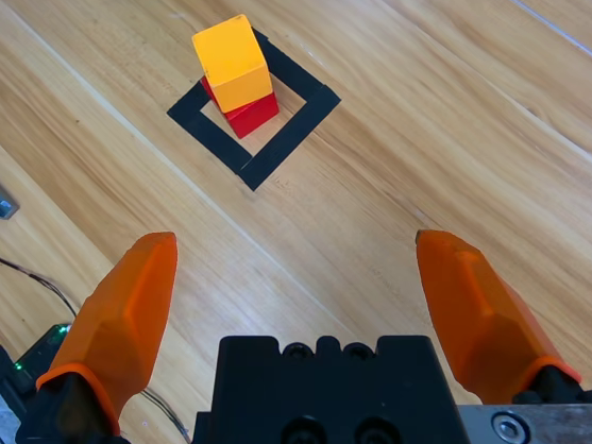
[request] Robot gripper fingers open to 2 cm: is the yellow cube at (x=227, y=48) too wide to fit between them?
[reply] yes
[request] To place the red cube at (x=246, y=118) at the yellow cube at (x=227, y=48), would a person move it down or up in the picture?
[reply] up
